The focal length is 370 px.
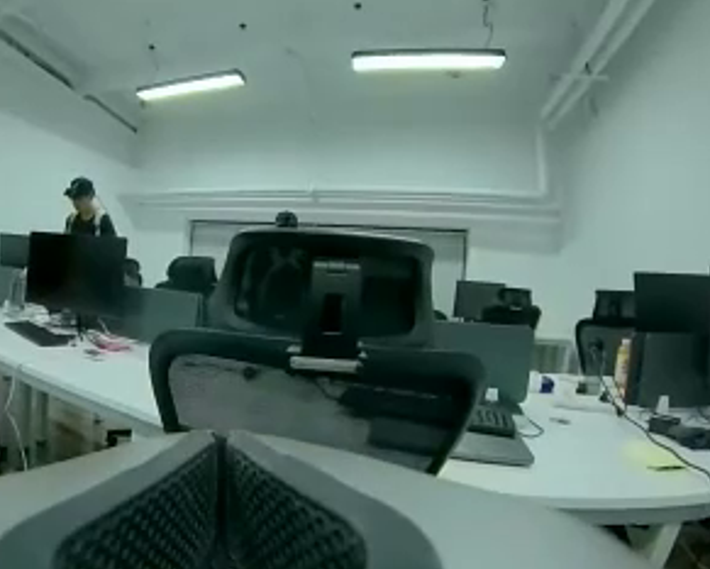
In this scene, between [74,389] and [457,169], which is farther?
[457,169]

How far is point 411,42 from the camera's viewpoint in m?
3.284

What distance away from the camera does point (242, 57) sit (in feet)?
10.819

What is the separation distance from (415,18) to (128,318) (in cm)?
338.9

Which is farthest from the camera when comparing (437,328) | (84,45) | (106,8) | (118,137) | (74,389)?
(118,137)

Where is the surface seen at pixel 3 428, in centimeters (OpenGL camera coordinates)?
(-188.8, -91.8, -140.3)

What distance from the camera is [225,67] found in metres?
3.423

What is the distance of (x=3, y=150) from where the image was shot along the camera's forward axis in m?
2.402

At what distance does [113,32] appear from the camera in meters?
2.673

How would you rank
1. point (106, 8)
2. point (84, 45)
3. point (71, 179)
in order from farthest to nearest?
point (71, 179), point (84, 45), point (106, 8)

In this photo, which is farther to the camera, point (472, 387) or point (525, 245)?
point (525, 245)

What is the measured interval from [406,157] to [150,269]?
11.817 feet

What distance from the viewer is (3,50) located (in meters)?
2.179

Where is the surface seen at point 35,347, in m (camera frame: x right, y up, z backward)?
(-1.096, -0.264, -0.970)

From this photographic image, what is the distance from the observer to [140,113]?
4.297 m

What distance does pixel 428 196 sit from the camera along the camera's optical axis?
155.28 inches

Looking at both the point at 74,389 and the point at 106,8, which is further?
the point at 106,8

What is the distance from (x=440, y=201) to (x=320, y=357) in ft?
12.301

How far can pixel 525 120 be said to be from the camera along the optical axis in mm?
3875

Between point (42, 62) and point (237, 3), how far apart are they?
246.3cm

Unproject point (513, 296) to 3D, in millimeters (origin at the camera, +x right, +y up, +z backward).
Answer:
(1442, -122, -3483)

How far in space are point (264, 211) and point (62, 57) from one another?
124.34 inches

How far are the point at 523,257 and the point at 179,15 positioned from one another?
4.265 meters
